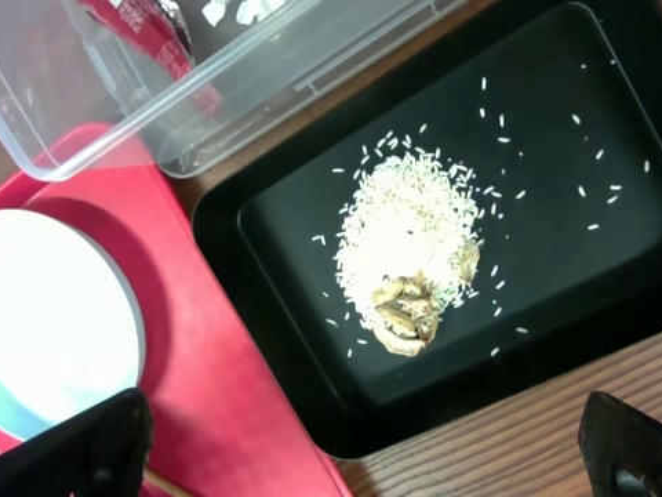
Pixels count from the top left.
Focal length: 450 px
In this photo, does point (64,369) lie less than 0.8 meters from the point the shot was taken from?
Yes
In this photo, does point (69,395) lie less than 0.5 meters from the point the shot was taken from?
Yes
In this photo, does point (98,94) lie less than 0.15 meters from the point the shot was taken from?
No
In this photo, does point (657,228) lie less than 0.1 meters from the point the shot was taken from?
No
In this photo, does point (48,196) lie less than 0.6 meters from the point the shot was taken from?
Yes
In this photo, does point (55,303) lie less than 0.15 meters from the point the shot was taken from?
No
